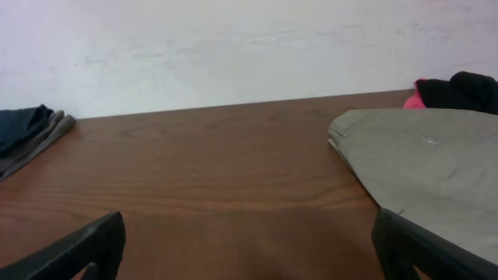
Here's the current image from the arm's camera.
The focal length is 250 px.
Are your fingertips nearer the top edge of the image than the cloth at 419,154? no
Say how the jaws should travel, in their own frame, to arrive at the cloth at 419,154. 0.220 m right, then 0.080 m down, then 0.214 m forward
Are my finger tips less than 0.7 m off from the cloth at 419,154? yes
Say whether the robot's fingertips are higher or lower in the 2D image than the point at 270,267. higher
